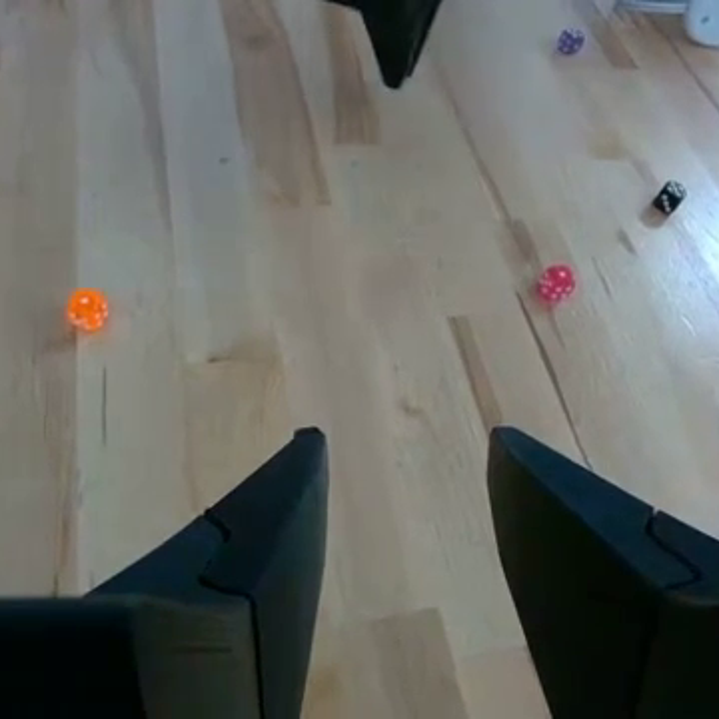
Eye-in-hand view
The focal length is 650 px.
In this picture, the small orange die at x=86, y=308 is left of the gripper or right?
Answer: left
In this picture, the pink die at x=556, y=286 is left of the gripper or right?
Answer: right
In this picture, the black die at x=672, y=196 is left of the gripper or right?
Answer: right
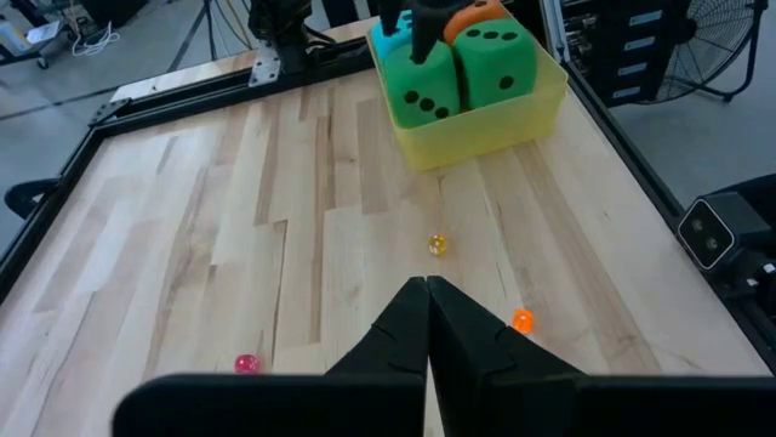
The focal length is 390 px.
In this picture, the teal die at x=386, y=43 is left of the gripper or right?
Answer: left
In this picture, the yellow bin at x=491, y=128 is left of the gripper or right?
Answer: right
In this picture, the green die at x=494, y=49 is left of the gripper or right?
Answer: right
